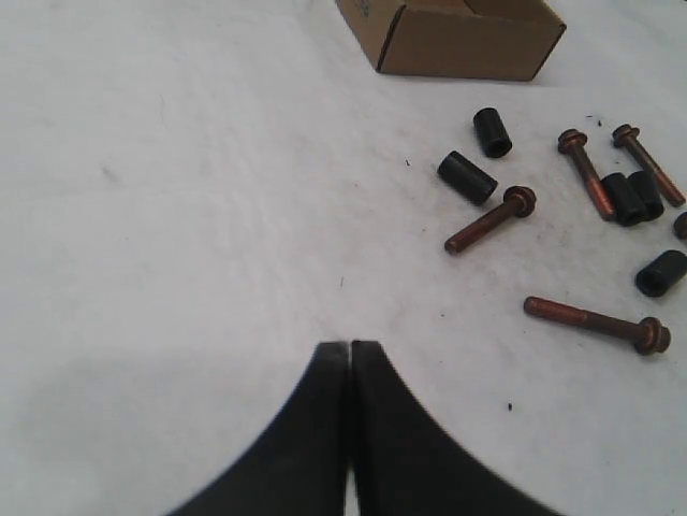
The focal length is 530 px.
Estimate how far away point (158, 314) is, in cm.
21.1
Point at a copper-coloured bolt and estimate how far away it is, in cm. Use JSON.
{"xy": [626, 134], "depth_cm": 40.2}
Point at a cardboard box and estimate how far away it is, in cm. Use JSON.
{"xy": [444, 38], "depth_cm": 37.0}
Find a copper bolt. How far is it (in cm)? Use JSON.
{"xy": [573, 140], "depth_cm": 37.5}
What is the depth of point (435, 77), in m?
0.41
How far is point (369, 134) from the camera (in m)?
0.33
